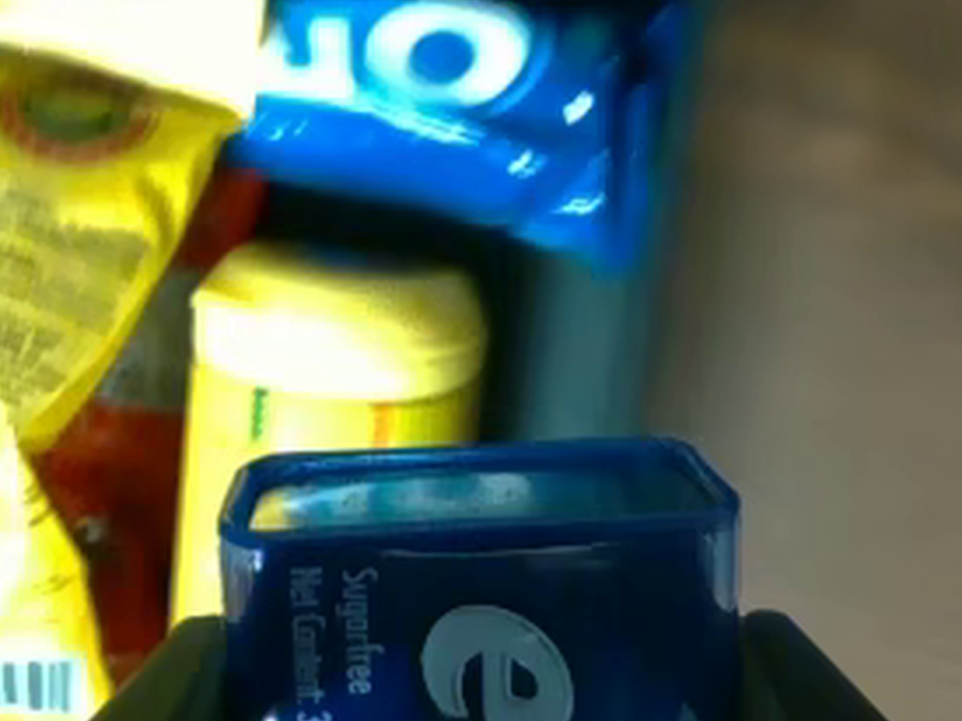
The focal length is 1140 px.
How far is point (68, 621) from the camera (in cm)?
20.2
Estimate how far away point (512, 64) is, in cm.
20.8
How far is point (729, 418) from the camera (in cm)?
25.5
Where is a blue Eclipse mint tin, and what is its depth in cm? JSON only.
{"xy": [474, 589], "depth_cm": 8.3}
